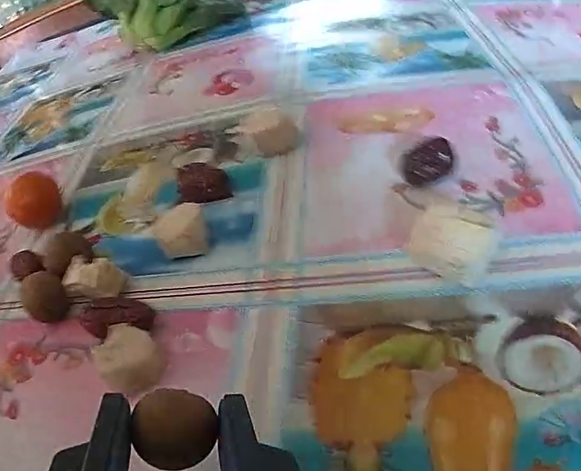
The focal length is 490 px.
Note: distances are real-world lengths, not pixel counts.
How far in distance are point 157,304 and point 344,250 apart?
78 millimetres

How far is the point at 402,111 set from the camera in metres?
0.259

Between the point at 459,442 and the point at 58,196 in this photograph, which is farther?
the point at 58,196

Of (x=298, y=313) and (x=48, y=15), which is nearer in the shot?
(x=298, y=313)

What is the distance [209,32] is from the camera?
1.477 feet

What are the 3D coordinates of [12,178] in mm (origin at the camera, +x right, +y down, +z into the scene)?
(-202, -47, 317)

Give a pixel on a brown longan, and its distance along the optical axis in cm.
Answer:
(175,427), 10.2 cm

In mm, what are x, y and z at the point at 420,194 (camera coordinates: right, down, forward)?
(57, -18, 207)

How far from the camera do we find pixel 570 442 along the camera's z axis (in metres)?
0.116

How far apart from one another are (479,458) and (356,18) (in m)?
0.359

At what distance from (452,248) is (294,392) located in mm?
70

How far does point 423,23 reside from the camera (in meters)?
0.353

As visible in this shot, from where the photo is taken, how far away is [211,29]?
45.1 cm

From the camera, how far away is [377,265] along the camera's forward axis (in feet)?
0.600

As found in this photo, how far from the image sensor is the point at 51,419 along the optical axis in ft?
0.511

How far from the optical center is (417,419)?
134 millimetres

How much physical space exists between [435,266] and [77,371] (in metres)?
0.142

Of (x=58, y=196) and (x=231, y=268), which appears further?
(x=58, y=196)
